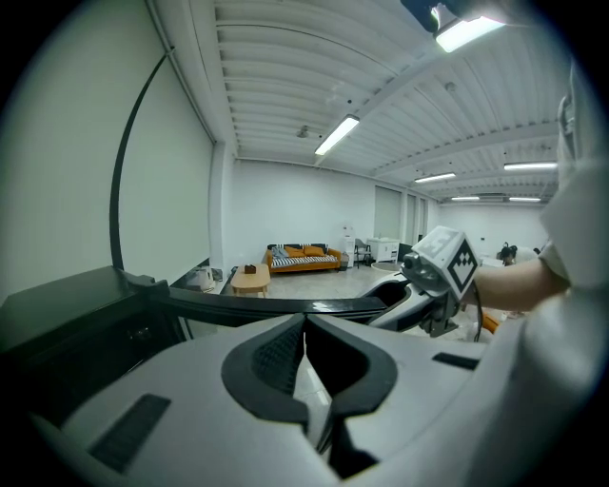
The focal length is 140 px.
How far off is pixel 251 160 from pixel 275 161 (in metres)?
0.603

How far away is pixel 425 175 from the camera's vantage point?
3.564 m

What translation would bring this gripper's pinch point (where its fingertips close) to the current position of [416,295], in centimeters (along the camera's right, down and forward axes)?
(14.5, 1.6, 5.1)

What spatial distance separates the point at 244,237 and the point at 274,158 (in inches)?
82.89

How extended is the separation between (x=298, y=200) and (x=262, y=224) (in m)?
1.140

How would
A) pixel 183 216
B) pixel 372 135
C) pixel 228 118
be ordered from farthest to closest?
1. pixel 372 135
2. pixel 228 118
3. pixel 183 216

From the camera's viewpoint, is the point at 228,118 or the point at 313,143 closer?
the point at 228,118

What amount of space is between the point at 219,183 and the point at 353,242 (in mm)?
3610

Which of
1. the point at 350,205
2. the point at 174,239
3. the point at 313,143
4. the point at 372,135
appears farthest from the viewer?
the point at 350,205

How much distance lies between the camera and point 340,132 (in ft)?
5.863

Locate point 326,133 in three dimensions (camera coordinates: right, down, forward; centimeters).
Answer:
(44.5, -215.8, 237.2)

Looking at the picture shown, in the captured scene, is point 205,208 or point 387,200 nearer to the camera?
point 205,208

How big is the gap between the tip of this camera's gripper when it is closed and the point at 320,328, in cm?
2.4

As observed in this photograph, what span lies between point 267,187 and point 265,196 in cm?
22.4

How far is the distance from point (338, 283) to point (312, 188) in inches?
100.14

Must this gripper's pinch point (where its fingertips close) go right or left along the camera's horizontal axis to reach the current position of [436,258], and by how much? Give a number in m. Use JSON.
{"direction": "right", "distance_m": 0.177}

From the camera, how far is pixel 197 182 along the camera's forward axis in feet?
5.371

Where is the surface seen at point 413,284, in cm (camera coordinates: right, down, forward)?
(16.5, 6.1, 18.3)

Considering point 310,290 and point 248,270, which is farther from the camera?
point 310,290

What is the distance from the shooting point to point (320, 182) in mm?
3805

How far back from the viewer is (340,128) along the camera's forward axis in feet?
5.530

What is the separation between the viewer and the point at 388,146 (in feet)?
8.355

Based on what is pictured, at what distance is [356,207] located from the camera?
14.020 ft

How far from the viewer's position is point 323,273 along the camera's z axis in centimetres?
353.3

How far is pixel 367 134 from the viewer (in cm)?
224.7

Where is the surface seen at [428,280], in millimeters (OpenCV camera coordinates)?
(174, 50, 161)

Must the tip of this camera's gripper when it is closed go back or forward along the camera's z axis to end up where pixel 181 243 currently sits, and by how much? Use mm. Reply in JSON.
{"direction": "forward", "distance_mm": 1202}
